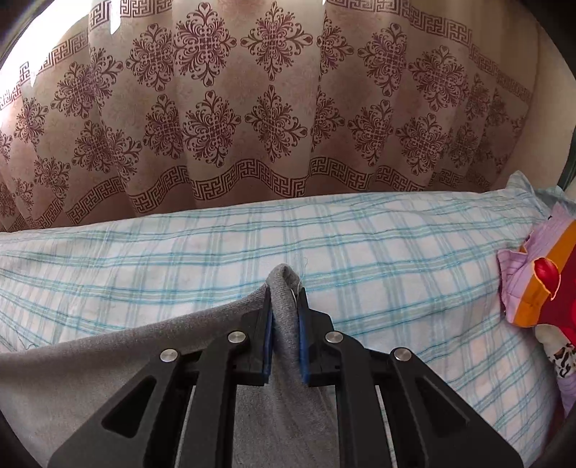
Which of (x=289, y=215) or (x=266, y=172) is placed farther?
(x=266, y=172)

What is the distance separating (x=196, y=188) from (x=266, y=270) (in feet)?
1.014

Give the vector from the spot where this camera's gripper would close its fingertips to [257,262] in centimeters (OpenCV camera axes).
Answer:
(-2.2, -1.8, 3.3)

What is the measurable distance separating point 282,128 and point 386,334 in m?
0.347

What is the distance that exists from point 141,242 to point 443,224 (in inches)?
11.03

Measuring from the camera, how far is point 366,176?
0.447 meters

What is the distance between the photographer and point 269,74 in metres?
0.289

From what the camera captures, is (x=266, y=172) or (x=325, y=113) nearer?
(x=325, y=113)

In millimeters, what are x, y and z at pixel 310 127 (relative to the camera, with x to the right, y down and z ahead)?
(41, -182, 334)

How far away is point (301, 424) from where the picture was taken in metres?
0.084

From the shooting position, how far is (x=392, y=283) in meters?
0.137

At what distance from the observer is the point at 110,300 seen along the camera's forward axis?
0.446 ft

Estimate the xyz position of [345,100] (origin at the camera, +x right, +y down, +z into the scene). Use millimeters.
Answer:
(110, -254, 345)

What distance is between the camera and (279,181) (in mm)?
422

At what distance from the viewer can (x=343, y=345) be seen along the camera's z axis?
0.070 meters

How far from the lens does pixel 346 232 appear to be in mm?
172

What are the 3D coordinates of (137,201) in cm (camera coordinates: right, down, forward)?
(-29.2, -7.2, 36.3)

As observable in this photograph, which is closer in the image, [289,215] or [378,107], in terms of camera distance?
[289,215]

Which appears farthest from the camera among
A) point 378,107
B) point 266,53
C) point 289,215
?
point 378,107

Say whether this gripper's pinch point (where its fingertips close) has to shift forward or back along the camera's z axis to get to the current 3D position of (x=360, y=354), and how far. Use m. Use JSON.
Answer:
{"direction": "back", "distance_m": 0.064}

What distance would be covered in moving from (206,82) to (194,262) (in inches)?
10.74

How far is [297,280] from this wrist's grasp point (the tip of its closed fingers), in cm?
1.3

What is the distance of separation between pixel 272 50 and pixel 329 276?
345mm

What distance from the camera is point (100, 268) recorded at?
6.02 inches

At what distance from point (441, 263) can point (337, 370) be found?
13.2 cm

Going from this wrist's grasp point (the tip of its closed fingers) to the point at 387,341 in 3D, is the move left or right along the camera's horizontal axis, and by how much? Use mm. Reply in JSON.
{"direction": "right", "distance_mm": 62}

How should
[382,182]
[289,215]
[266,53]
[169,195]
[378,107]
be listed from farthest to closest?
1. [382,182]
2. [169,195]
3. [378,107]
4. [266,53]
5. [289,215]
